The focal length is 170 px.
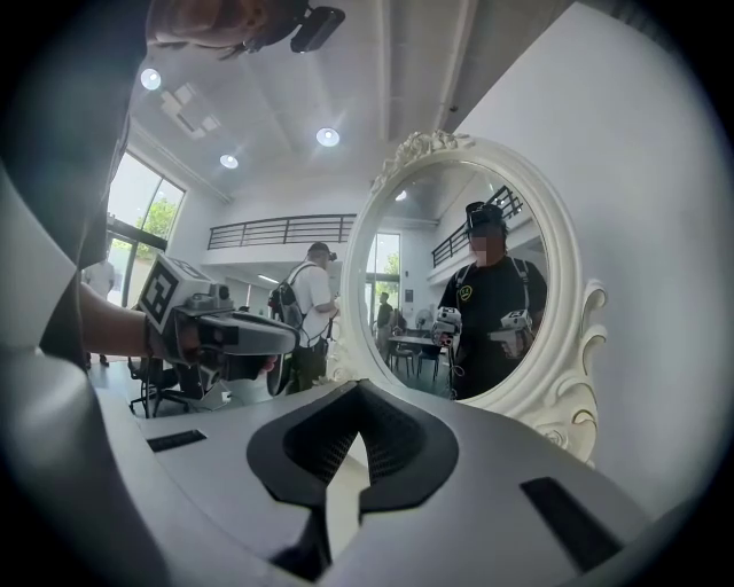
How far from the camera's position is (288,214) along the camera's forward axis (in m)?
3.972

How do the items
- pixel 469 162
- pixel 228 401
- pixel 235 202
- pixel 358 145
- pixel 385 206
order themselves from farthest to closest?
1. pixel 235 202
2. pixel 358 145
3. pixel 228 401
4. pixel 385 206
5. pixel 469 162

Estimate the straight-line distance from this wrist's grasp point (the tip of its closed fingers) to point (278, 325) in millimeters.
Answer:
125

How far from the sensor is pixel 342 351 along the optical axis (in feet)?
1.685

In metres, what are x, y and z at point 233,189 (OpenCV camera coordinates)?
(-3.883, -3.089, 3.991)

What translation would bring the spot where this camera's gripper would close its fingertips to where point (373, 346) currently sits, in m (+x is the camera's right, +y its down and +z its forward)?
(0.031, 0.094, 0.366)

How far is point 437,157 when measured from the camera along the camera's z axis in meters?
0.355

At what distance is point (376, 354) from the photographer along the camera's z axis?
0.460 m

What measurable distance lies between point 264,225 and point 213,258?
172.4cm

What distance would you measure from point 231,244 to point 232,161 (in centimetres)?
222.5

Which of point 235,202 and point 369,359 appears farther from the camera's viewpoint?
point 235,202

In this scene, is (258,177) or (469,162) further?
(258,177)

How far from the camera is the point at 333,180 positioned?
4063 mm

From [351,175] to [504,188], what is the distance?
15.863ft

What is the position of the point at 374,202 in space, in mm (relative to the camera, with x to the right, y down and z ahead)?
(30, -277, 491)

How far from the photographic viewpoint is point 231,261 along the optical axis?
3.799m

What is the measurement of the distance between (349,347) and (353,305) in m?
0.124

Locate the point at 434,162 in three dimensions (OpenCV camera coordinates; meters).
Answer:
(0.180, -0.342, 0.372)

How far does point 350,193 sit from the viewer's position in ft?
13.159

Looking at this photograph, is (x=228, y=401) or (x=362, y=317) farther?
(x=228, y=401)

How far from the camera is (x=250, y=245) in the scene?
3866 millimetres

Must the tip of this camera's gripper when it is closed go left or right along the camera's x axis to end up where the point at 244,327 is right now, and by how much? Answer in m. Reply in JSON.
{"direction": "left", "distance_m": 0.109}

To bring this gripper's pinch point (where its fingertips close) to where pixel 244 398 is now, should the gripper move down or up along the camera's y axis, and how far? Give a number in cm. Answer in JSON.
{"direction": "down", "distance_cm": 120.5}

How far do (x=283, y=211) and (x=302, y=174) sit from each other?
3.718ft

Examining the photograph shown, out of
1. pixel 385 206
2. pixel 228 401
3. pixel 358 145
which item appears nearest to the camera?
pixel 385 206

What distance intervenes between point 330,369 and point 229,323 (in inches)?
17.35

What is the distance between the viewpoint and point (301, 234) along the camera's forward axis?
12.749ft
